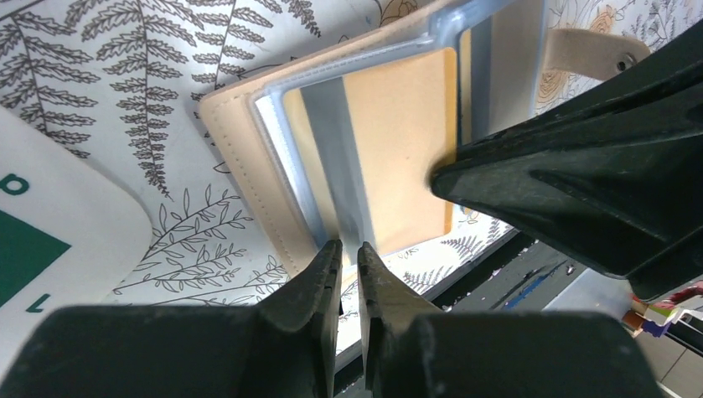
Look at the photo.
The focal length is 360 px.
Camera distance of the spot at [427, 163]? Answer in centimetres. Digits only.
14

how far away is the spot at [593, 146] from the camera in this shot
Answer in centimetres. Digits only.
11

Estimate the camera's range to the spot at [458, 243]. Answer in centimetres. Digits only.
22

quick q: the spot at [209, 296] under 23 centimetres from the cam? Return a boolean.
true

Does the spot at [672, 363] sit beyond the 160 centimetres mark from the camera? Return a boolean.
true

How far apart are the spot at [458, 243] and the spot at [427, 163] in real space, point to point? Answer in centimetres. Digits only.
10

